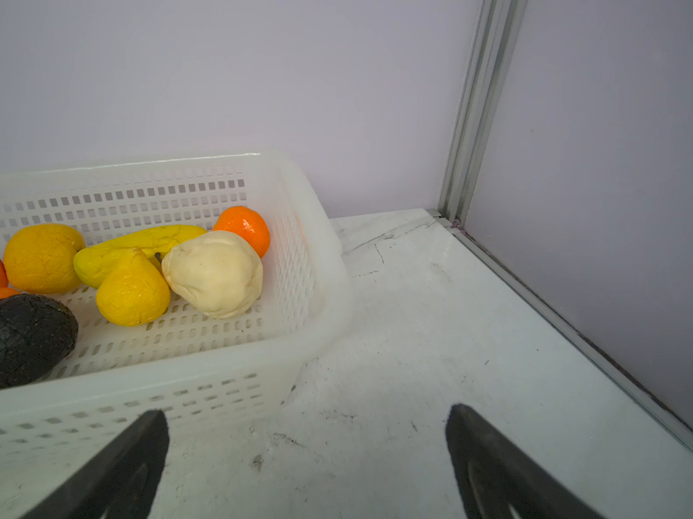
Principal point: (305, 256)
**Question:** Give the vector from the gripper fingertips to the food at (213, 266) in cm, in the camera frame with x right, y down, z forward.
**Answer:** (-6.5, -4.1, 12.6)

